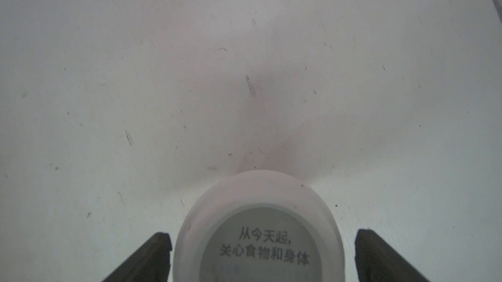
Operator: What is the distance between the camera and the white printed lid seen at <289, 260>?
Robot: 3 inches
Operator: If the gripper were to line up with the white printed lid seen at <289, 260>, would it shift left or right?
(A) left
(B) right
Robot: (B)
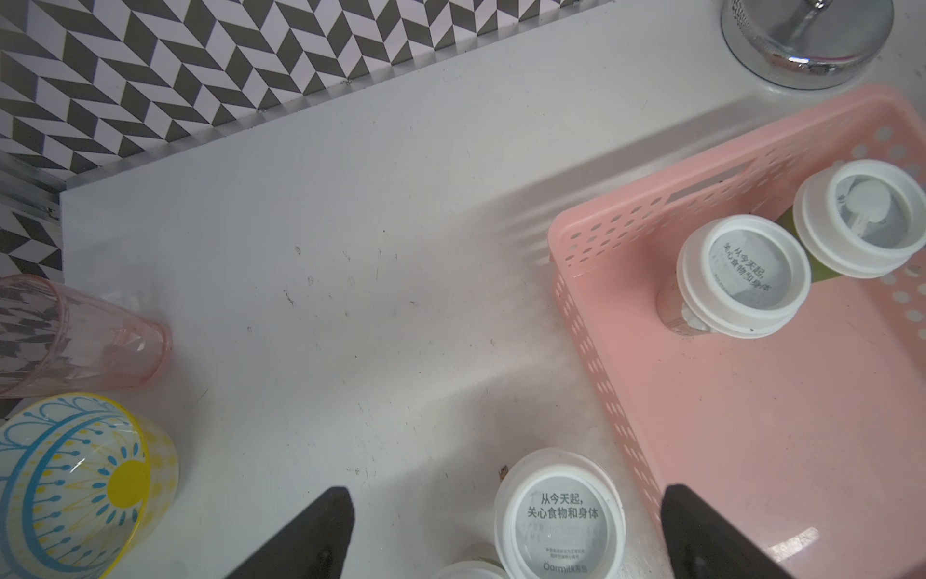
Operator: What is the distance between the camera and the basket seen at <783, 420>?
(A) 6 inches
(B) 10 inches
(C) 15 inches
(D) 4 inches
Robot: (B)
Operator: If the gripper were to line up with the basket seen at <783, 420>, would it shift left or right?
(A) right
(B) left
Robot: (A)
